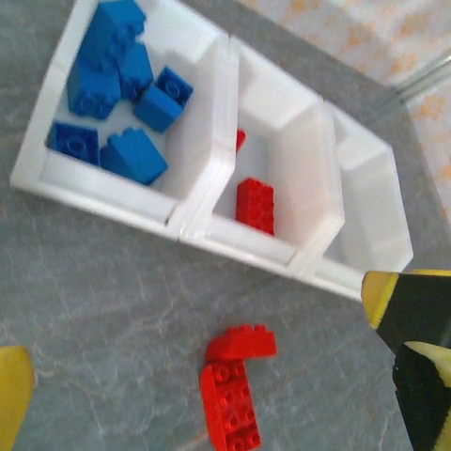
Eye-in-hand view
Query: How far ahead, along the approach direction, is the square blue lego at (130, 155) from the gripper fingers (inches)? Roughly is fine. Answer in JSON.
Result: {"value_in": 8}
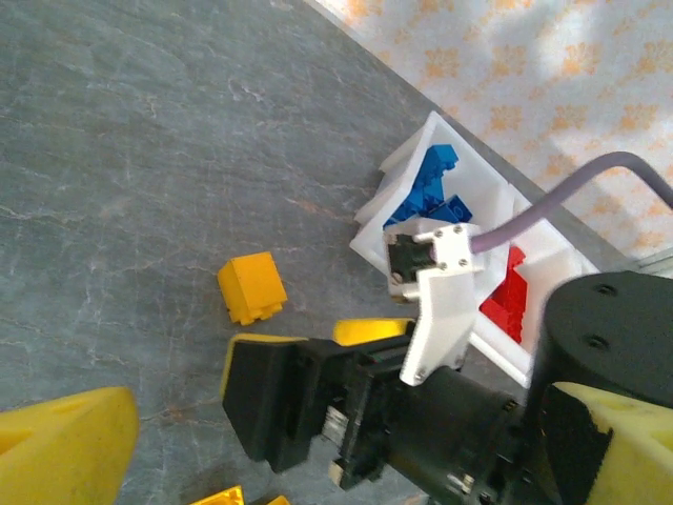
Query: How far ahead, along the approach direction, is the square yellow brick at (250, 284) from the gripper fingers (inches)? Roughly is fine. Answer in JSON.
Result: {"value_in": 7}
